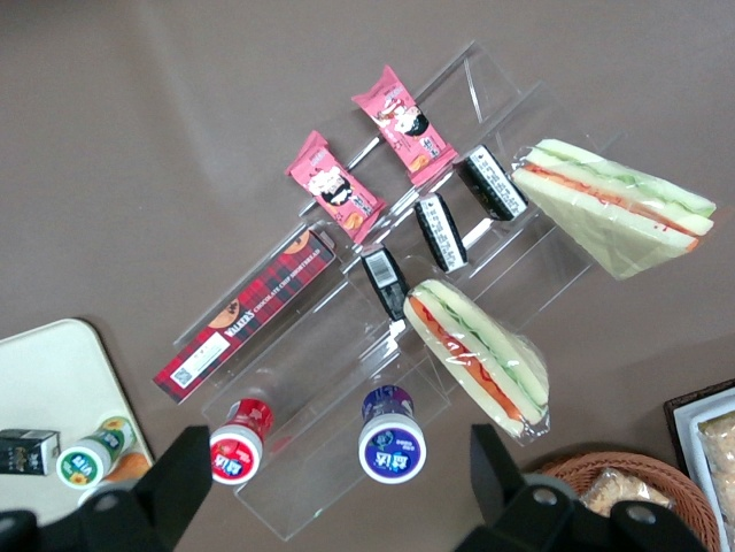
Please report the distance between the lens and pixel x=376, y=165.
(a) 0.300 m (b) 0.543 m
(b)
How far into the scene is pixel x=690, y=67, counting from the camera?
(a) 0.530 m (b) 1.019 m
(a)
Tell me how far into the scene pixel x=395, y=143 sits, measured from the camera.
(a) 0.865 m (b) 0.479 m
(b)
How far is pixel x=131, y=414 from me, looking through this camera?
(a) 2.405 m (b) 1.187 m (c) 0.585 m
(c)
Quick one: depth of pixel x=424, y=182?
(a) 0.498 m (b) 1.043 m
(a)
Pixel x=717, y=67 or pixel x=588, y=523: which one is farther away from the camera?
(a) pixel x=717, y=67 (b) pixel x=588, y=523
(a)
